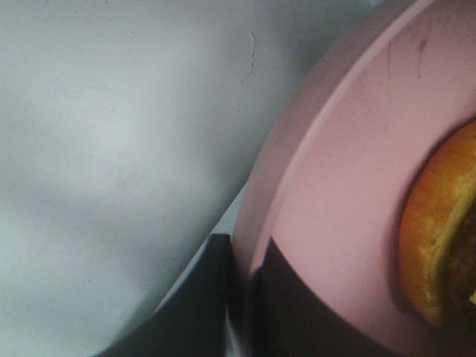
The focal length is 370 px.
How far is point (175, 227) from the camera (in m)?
0.23
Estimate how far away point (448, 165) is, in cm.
13.4
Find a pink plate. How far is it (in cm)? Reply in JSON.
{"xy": [335, 186], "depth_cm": 12.0}
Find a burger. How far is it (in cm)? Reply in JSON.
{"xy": [431, 245], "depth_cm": 13.2}
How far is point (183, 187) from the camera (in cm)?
22.8
